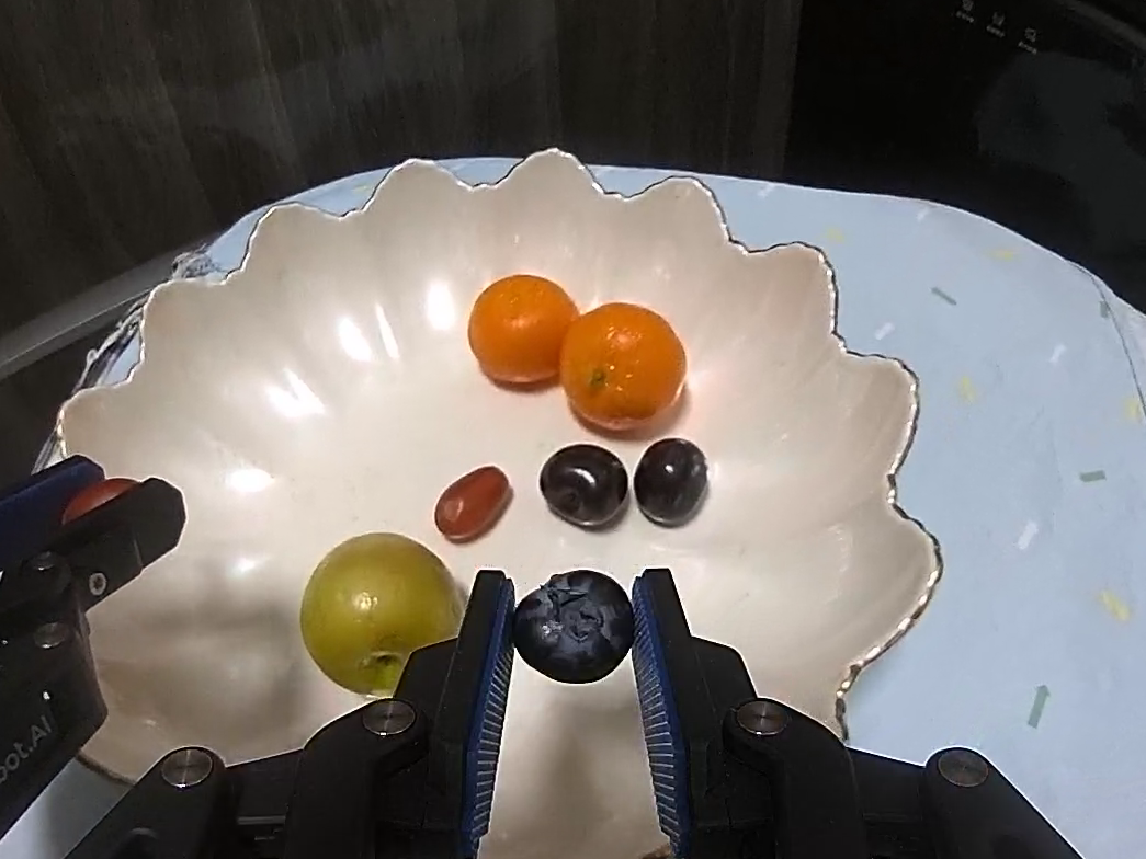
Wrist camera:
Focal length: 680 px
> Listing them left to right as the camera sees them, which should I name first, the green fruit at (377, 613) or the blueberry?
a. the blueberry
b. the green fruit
b
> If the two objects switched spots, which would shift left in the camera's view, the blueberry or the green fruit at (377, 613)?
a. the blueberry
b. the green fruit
a
